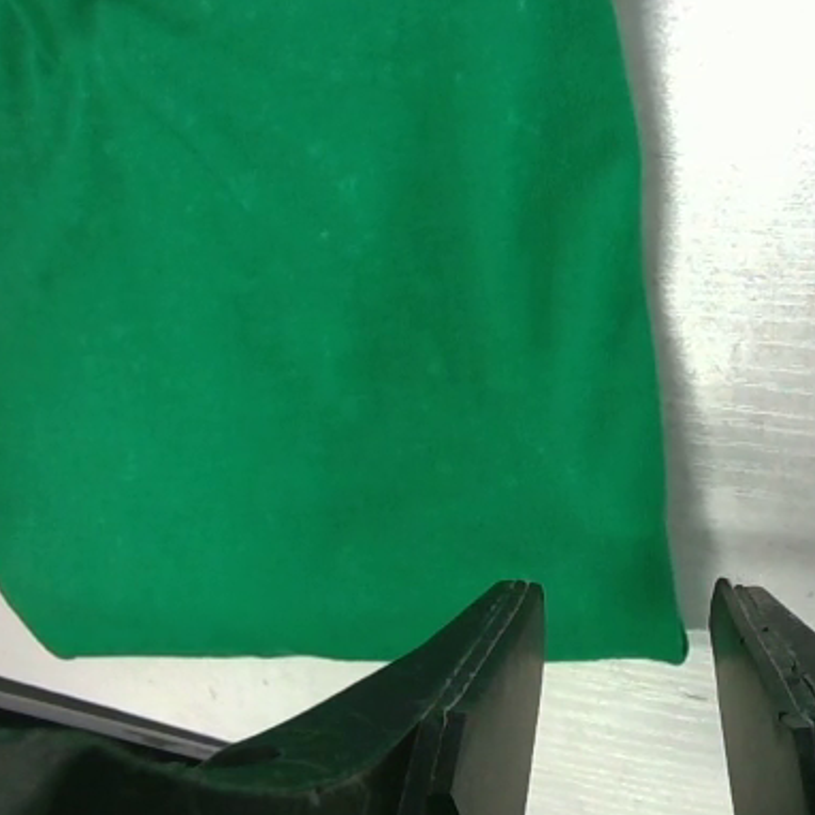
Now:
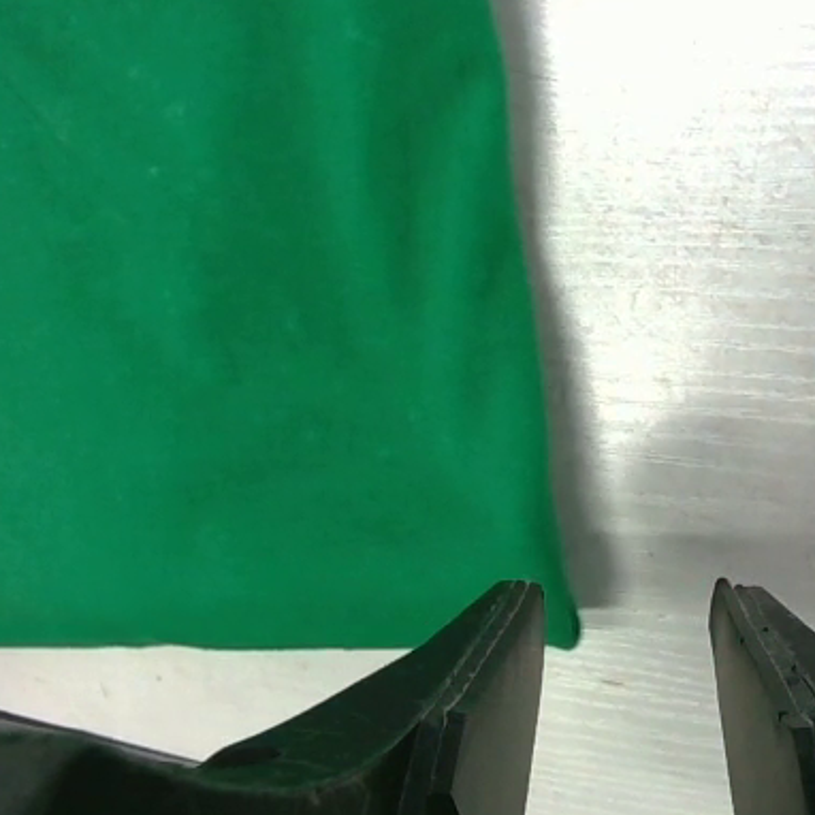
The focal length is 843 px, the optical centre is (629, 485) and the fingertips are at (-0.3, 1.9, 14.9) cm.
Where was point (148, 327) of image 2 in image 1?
[305, 369]
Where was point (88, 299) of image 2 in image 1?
[253, 344]
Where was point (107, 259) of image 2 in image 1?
[274, 309]
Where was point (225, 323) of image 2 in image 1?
[375, 366]
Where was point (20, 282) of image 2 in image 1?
[193, 328]
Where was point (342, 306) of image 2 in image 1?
[478, 351]
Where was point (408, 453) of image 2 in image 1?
[535, 483]
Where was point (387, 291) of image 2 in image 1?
[523, 340]
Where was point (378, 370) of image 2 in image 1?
[505, 408]
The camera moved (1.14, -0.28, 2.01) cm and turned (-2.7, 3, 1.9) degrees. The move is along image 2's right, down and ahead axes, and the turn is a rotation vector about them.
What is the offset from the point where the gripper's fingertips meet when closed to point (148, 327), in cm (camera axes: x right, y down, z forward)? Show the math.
Same point in image 1: (305, 369)
Lens distortion: small
Corrected for the turn = (305, 369) rotated by (2.7, -3, -1.9) degrees = (246, 337)
Parallax in x = 246 - 148 = 98 px
Pixels from centre = 246 - 629 = -383 px
Depth = (focal length * move right - pixels from centre * move ahead) / parallax = (843 * 1.14 - (-383) * 2.01) / 98 = (961.02 - (-769.83)) / 98 = 1730.85 / 98 = 17.7 cm
Right of the camera = (x - centre x) * depth / focal length = (148 - 629) * 17.7 / 843 = -10.1 cm
Down from the camera = (y - centre y) * depth / focal length = (327 - 485) * 17.7 / 843 = -3.3 cm
From the fingertips = (right, down, depth) - fingertips = (-10.1, -3.3, 17.7) - (-0.3, 1.9, 14.9) = (-9.8, -5.2, 2.8) cm
Would closing now pinch that exact spot? no
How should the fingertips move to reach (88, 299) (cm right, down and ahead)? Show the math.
Same point in image 1: (253, 344)
Lens distortion: small
Corrected for the turn = (253, 344) rotated by (2.7, -3, -1.9) degrees = (190, 312)
Parallax in x = 190 - 88 = 102 px
Pixels from centre = 190 - 629 = -439 px
Depth = (focal length * move right - pixels from centre * move ahead) / parallax = (843 * 1.14 - (-439) * 2.01) / 102 = (961.02 - (-882.39)) / 102 = 1843.41 / 102 = 18.1 cm
Right of the camera ~ -11.8 cm
Down from the camera ~ -4.0 cm
From the fingertips = (right, down, depth) - fingertips = (-11.8, -4.0, 18.1) - (-0.3, 1.9, 14.9) = (-11.5, -5.9, 3.2) cm
Would closing now pinch that exact spot? no
